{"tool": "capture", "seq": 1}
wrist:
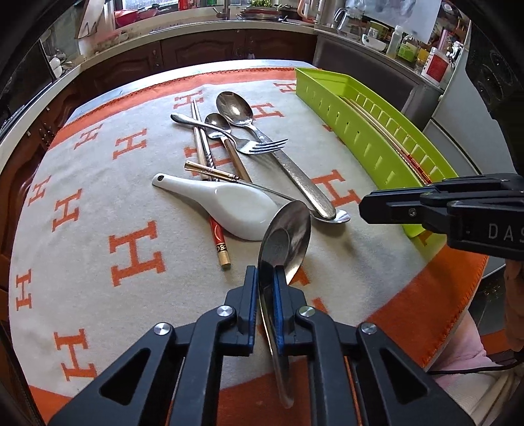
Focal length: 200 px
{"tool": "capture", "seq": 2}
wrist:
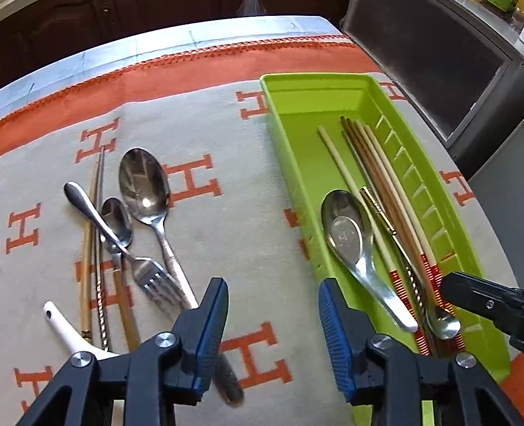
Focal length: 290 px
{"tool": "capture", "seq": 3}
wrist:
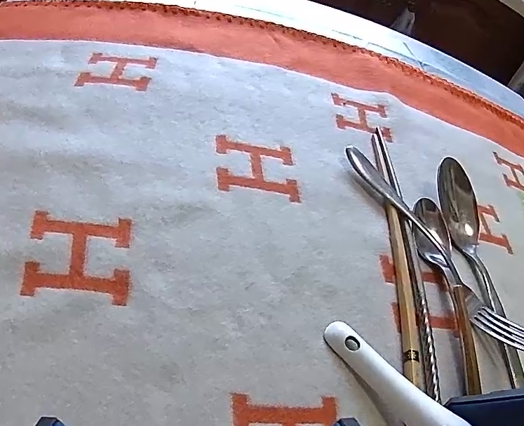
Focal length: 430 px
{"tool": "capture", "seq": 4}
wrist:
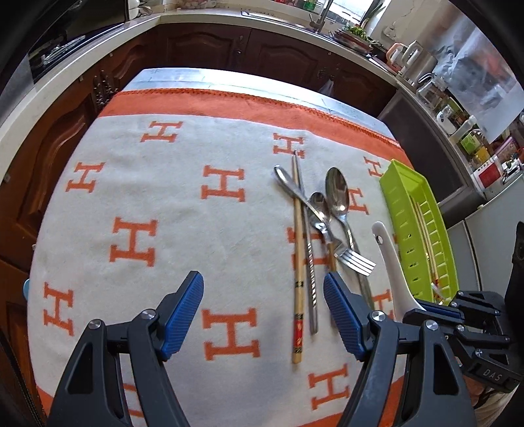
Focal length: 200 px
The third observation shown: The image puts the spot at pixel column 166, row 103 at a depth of 26 cm.
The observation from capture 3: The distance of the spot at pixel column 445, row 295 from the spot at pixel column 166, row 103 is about 20 cm.
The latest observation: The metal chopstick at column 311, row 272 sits 19 cm from the camera.
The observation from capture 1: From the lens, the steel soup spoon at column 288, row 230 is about 12 cm away.
